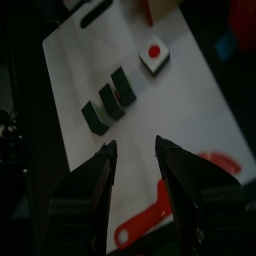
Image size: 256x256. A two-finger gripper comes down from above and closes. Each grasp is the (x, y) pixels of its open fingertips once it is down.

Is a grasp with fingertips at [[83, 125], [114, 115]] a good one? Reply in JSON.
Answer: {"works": false, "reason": "blocked"}

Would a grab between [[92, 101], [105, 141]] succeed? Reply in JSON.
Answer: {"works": true}

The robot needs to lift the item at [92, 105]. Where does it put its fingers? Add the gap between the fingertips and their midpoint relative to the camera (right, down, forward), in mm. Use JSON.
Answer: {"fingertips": [[96, 91], [98, 151]], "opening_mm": 83, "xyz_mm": [-56, -10, 279]}

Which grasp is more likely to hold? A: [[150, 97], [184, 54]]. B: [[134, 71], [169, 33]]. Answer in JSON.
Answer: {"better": "B", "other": "misses"}

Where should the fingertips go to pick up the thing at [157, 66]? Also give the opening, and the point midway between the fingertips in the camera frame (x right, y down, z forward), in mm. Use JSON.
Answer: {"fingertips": [[140, 72], [168, 39]], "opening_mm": 62, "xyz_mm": [44, -93, 270]}

